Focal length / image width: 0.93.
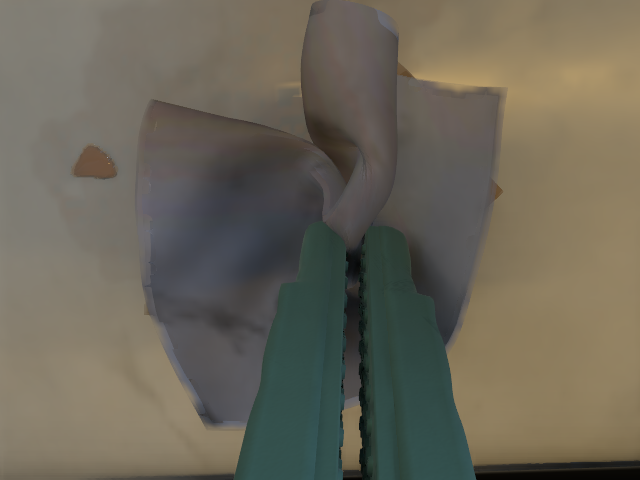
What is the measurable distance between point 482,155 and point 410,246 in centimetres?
3.4

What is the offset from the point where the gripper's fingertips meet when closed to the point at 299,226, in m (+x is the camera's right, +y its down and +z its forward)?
(-0.015, -0.007, 0.001)

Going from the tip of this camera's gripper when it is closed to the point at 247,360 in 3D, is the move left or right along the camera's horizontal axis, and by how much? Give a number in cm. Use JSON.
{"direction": "left", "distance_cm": 2.9}

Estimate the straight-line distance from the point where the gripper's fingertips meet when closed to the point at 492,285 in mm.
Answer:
44

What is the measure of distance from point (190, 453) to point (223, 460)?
0.038ft

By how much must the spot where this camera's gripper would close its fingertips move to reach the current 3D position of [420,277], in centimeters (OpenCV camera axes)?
(1.8, 0.7, -0.5)

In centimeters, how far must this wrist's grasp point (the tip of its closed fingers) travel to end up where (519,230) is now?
4.8

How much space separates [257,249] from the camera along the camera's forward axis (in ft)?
0.549

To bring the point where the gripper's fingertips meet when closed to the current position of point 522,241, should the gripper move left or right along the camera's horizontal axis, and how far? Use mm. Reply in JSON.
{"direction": "right", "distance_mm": 48}

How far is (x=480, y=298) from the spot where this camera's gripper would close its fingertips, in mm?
42

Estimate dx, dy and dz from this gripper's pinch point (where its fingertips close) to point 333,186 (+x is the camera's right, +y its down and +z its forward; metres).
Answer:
(-0.006, -0.017, -0.017)

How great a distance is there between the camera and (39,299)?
186 millimetres

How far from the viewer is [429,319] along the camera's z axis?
121 millimetres

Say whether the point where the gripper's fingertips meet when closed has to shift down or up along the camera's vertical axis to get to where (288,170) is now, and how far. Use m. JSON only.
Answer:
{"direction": "up", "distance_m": 0.022}

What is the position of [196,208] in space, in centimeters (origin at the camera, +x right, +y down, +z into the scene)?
(-3.1, -0.8, 15.2)

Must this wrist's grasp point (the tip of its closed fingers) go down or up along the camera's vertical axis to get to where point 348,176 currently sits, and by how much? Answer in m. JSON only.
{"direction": "up", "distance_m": 0.020}

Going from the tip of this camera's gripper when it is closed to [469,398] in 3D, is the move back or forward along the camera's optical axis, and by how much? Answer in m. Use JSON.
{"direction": "forward", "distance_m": 0.024}

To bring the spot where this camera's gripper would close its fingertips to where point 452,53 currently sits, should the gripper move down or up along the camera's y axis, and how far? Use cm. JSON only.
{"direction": "up", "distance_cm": 5.1}

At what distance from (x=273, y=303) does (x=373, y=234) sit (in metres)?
0.035

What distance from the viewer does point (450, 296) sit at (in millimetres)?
151
